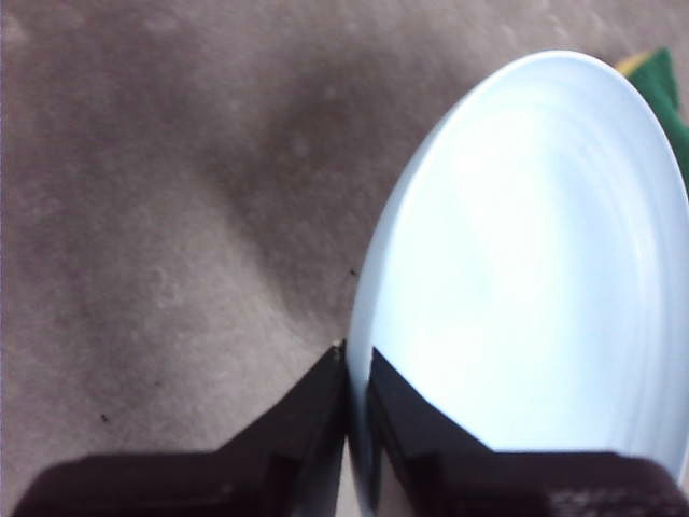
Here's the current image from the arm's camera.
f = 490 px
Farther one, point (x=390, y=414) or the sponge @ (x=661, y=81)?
the sponge @ (x=661, y=81)
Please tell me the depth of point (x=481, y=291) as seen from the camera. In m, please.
0.182 meters
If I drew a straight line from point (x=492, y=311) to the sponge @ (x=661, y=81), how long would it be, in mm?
260 millimeters
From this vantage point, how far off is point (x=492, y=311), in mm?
186 millimeters
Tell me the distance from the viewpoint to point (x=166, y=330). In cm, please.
25.7 centimeters
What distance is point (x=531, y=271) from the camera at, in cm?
19.9 centimeters
